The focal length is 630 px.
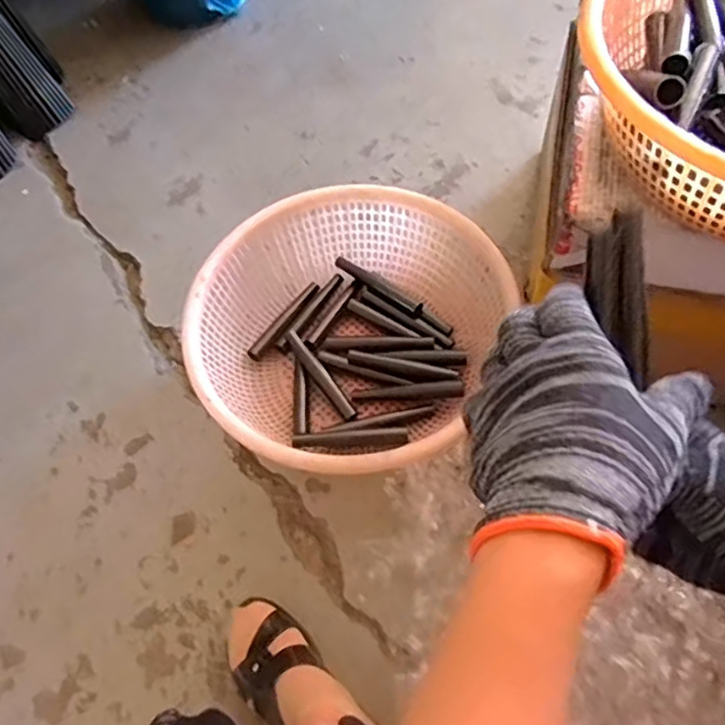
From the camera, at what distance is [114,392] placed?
0.862 m

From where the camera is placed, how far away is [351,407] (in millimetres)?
814

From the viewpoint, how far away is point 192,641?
27.72 inches

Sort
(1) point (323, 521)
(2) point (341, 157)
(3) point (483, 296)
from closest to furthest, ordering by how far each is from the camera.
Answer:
(1) point (323, 521)
(3) point (483, 296)
(2) point (341, 157)

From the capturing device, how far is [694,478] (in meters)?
0.322

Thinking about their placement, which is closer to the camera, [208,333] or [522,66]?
[208,333]

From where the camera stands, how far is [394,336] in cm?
86.9

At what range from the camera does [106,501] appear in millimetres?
785

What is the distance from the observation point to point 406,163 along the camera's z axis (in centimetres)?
104.8

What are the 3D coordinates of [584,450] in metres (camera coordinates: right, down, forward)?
(0.084, 0.033, 0.236)

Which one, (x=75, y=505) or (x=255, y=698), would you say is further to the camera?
(x=75, y=505)

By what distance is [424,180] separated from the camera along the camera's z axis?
3.378 ft

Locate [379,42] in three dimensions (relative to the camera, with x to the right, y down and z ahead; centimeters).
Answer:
(3.2, -61.1, 119.8)

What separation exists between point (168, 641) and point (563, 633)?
0.616 metres

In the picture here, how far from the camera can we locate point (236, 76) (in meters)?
1.188

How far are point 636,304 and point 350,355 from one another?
0.525m

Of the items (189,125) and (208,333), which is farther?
(189,125)

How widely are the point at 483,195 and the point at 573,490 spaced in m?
0.850

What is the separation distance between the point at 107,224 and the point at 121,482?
0.447 m

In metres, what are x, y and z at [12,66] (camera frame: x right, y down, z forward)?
(-0.598, -0.506, 1.071)

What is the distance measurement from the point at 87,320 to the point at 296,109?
52.9 cm

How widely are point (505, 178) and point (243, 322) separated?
0.490 m

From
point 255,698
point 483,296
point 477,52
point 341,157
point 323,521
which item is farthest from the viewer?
point 477,52
